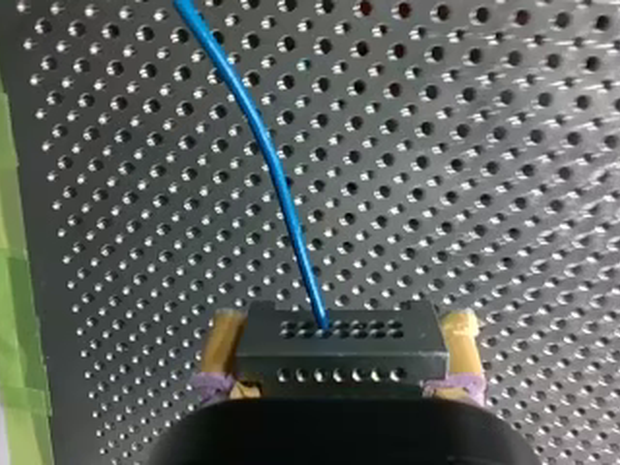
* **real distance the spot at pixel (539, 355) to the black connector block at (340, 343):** 12.3 inches.
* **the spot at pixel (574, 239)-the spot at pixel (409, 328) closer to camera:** The spot at pixel (409, 328).
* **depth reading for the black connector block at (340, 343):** 4.5 inches.
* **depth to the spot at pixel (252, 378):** 4.5 inches.
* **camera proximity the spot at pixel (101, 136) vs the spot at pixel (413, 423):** The spot at pixel (413, 423).
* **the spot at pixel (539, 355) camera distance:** 15.0 inches.
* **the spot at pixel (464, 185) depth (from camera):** 13.4 inches.
